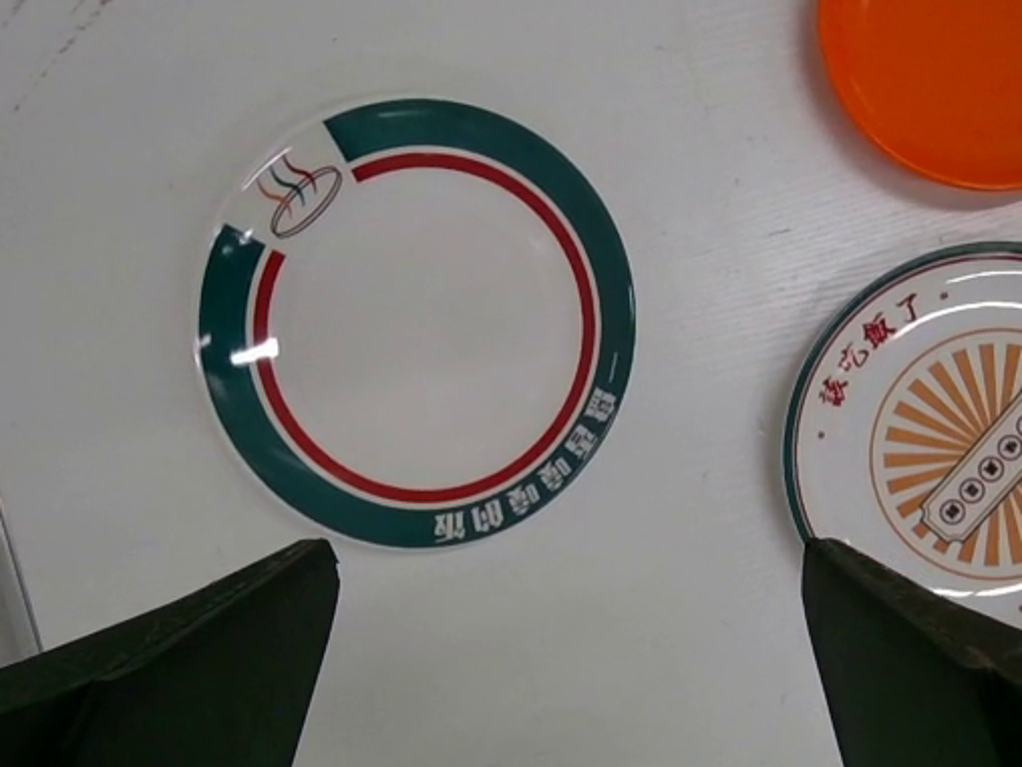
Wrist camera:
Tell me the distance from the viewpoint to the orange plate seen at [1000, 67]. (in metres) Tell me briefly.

Around 0.34 m.

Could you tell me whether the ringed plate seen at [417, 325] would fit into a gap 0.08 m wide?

nope

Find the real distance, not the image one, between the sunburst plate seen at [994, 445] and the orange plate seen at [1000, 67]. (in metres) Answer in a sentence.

I get 0.17 m.

